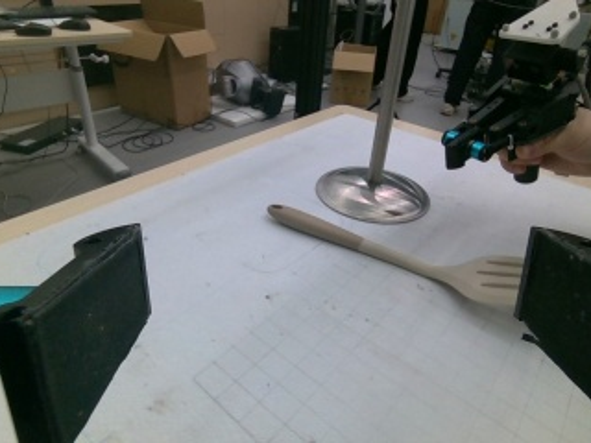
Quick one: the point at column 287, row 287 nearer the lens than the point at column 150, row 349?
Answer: no
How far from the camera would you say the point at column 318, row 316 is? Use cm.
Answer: It's about 34.3 cm away.
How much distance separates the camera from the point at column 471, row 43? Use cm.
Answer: Around 249.9 cm.
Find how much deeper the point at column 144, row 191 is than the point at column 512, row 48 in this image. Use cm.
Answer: By about 15.1 cm.
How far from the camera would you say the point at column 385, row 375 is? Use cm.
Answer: That's 29.7 cm.
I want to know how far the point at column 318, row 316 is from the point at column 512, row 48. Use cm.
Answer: About 29.0 cm apart.
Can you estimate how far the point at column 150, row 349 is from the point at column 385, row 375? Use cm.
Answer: About 17.7 cm, straight-line.
